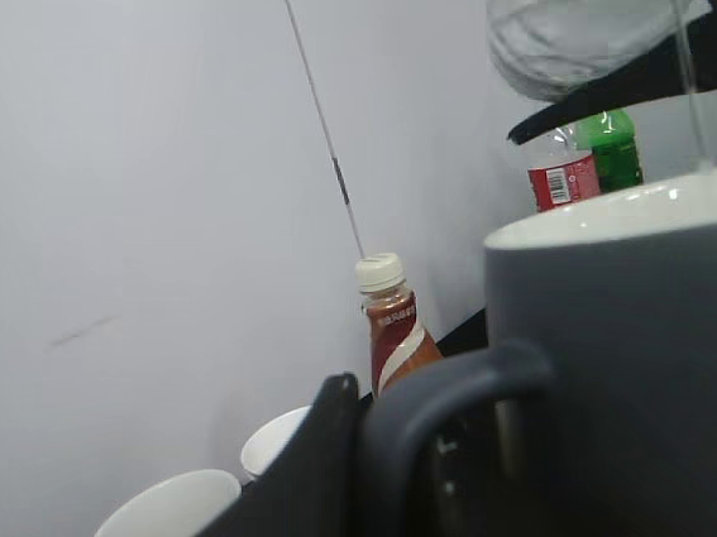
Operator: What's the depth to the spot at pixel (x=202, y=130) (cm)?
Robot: 51.0
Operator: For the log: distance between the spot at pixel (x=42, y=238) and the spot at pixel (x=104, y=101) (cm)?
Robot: 11.0
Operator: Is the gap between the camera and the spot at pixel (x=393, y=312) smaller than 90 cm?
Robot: yes
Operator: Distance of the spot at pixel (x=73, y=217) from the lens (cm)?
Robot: 44.0
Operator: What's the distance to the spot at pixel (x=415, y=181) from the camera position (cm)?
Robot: 68.0
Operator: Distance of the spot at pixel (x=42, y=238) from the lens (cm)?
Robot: 42.7
